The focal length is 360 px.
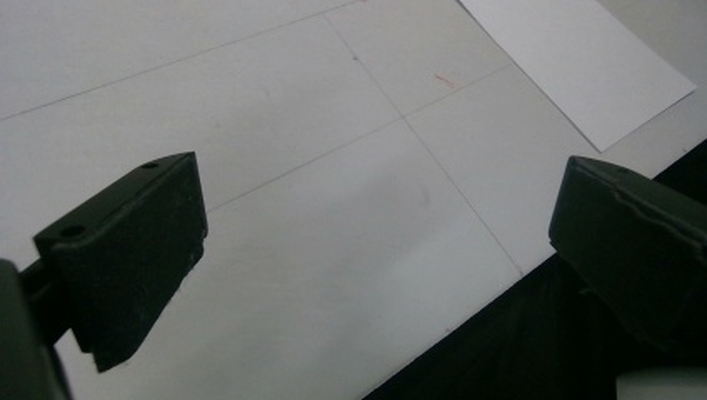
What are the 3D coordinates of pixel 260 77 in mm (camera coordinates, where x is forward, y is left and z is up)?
(205, 53, 70)

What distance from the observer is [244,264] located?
0.163 metres

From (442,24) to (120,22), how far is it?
0.198 metres

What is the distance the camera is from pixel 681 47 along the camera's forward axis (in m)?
0.266

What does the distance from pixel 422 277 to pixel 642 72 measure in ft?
0.735

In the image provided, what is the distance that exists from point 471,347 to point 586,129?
0.156m

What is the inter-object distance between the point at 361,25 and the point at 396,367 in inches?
7.86

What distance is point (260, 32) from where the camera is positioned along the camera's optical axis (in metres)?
0.218

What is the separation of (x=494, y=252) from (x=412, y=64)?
124 mm

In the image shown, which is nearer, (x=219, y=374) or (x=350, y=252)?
(x=219, y=374)

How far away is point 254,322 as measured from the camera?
0.505ft

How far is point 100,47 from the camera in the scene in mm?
198

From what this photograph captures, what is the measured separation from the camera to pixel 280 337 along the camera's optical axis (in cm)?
15.3

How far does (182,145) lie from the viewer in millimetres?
181

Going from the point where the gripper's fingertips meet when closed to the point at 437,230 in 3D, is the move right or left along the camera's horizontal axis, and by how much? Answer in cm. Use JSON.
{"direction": "right", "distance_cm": 3.8}

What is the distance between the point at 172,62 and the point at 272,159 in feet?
0.272

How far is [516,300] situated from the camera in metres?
0.175

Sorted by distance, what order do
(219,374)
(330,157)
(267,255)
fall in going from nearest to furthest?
(219,374)
(267,255)
(330,157)

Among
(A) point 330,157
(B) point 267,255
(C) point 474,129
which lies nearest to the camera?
(B) point 267,255

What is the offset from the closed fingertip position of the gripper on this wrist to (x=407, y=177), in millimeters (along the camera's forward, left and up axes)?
(85, -24, 7)

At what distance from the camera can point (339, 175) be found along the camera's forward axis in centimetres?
18.7

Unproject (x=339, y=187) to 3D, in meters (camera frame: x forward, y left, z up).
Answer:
(0.185, 0.007, 0.007)

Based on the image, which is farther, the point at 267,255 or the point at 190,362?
the point at 267,255

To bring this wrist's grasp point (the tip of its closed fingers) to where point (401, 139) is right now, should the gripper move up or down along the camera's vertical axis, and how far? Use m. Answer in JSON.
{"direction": "up", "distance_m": 0.029}

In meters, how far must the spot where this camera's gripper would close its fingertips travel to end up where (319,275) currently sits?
0.073

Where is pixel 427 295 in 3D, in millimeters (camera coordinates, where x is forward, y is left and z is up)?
(169, -35, -45)

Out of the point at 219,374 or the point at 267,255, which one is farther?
the point at 267,255
